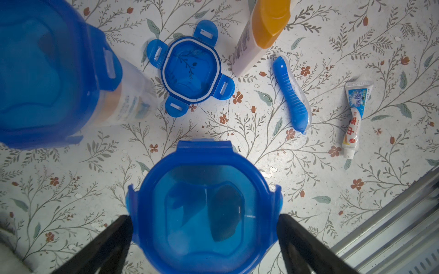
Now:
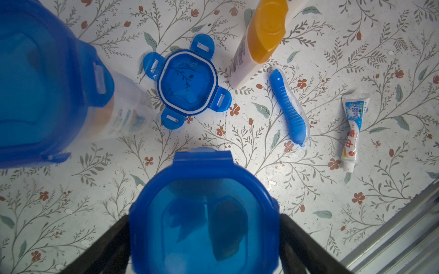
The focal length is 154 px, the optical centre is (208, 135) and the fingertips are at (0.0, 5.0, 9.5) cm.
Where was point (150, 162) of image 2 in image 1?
[155, 150]
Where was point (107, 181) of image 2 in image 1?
[114, 167]
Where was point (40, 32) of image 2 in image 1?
[52, 17]
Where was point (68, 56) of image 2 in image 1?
[80, 40]
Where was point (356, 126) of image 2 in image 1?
[358, 113]
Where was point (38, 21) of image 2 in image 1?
[50, 6]
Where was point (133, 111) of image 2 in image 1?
[138, 98]
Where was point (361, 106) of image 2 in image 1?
[364, 93]
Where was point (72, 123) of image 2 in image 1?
[85, 106]
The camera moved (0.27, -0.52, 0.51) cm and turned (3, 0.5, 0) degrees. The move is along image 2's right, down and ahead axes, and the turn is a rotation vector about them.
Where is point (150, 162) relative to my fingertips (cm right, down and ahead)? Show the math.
In image 1: (155, 150)
Lens distortion: small
Corrected for the turn = (155, 150) rotated by (-3, -0.5, 0) degrees = (153, 158)
Parallax in y = 158 - 162 = -4 px, too small to triangulate
Depth ~ 22.7 cm
Right of the camera ~ -8.6 cm
Down from the camera ~ 3.8 cm
From the fingertips = (right, down, depth) - fingertips = (-8.6, 3.8, 22.7) - (0.0, 5.0, 9.5) = (-8.6, -1.2, 13.2) cm
Between the fingers? no
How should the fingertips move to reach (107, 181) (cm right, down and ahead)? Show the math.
In image 1: (114, 167)
Lens distortion: small
Corrected for the turn = (114, 167) rotated by (-3, -0.5, 0) degrees = (111, 176)
Parallax in y = 176 - 181 = -5 px, too small to triangulate
Depth ~ 22.9 cm
Right of the camera ~ -15.1 cm
Down from the camera ~ 6.4 cm
From the fingertips = (right, down, depth) - fingertips = (-15.1, 6.4, 22.9) - (0.0, 5.0, 9.5) = (-15.1, 1.4, 13.4) cm
Between the fingers? no
